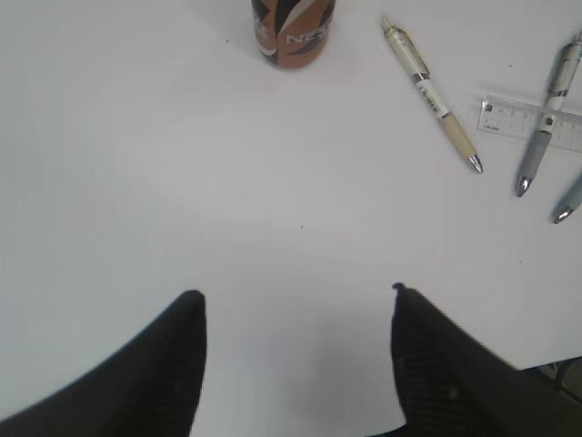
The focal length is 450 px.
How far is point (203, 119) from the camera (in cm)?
36.1
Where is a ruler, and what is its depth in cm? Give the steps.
Position in the image: (504, 117)
Edges: (529, 137), (536, 106)
Size in the image = sqrt((536 - 529)^2 + (137 - 106)^2) = 32 px
Physical size ≈ 2.6 cm
Depth = focal length * physical size / size in the image = 450 * 2.6 / 32 = 36.6 cm
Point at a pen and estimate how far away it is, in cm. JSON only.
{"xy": [396, 36], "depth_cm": 36.2}
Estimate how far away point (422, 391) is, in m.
0.097
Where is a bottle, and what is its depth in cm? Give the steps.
Position in the image: (292, 27)
Edges: (255, 34), (327, 34)
Size in the image = 327 - 255 = 72 px
Physical size ≈ 5.1 cm
Depth = focal length * physical size / size in the image = 450 * 5.1 / 72 = 31.9 cm
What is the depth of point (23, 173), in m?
0.354
